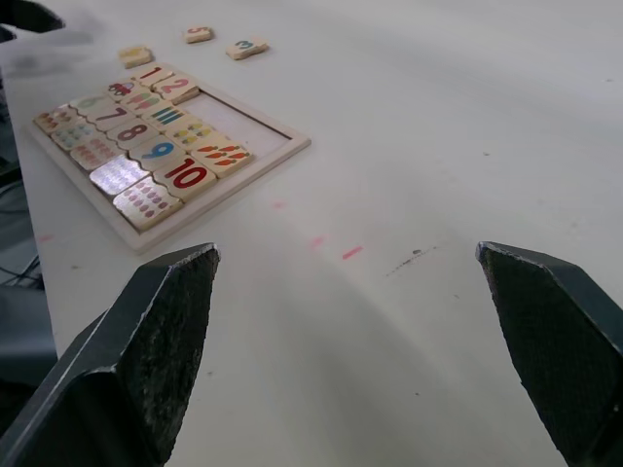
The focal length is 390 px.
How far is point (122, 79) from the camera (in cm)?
33.6
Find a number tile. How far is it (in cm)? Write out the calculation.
Position in the image: (146, 203)
Endpoints: (126, 217), (166, 189)
Size in pixels = sqrt((166 - 126)^2 + (217 - 189)^2) = 49 px
Real size ≈ 2.7 cm
Depth = focal length * real size / size in pixels = 390 * 2.7 / 49 = 21.5 cm
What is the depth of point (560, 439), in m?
0.070
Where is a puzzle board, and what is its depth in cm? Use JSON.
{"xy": [193, 151], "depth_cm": 25.0}
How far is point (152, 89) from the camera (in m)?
0.321
